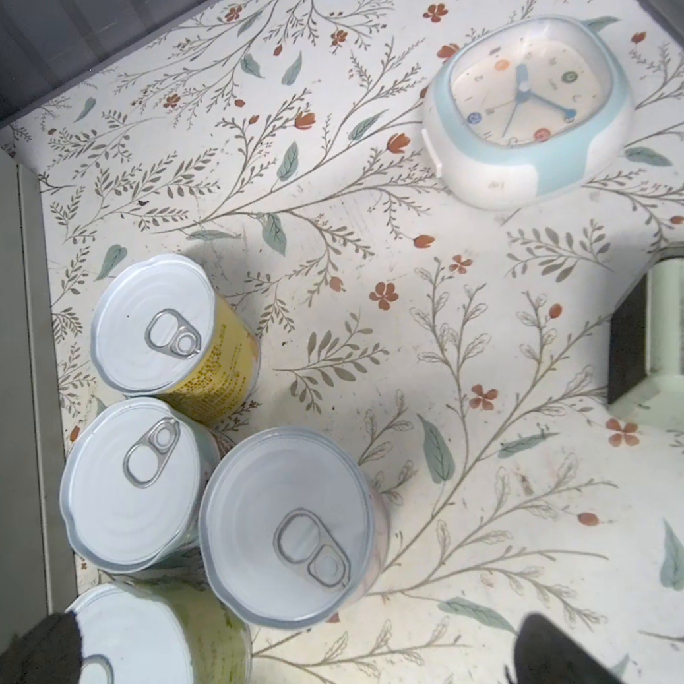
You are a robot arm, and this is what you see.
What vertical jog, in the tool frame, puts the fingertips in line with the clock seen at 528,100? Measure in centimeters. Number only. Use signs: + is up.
10.9
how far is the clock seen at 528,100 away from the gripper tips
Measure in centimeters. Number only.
27.9
